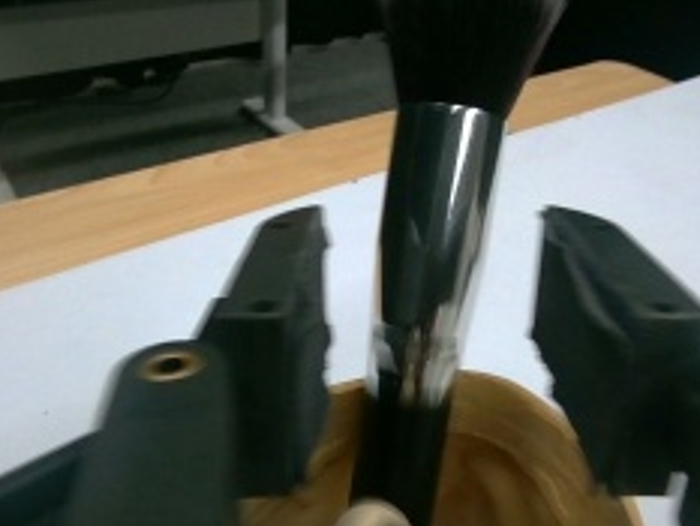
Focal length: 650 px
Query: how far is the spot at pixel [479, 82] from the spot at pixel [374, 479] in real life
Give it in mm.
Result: 67
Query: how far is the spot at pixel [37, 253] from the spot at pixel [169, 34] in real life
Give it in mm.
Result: 1456
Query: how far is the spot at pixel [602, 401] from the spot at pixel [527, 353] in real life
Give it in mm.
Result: 174
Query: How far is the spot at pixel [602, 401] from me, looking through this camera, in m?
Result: 0.086
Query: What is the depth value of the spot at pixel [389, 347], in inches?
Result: 4.1
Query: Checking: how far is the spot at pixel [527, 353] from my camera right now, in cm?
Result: 25.5
